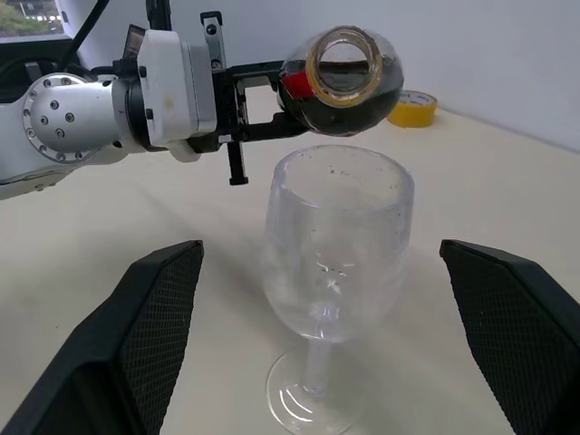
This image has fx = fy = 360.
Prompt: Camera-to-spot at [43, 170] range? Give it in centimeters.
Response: 24 centimeters

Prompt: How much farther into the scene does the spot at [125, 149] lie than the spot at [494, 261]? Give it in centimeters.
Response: 16 centimeters

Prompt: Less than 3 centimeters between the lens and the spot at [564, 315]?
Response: no

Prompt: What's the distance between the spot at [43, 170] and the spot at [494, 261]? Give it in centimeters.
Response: 26 centimeters

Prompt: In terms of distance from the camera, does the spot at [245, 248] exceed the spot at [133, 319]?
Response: yes

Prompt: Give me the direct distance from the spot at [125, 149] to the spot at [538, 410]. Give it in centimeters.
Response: 25 centimeters

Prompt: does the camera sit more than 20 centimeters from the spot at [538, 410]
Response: no

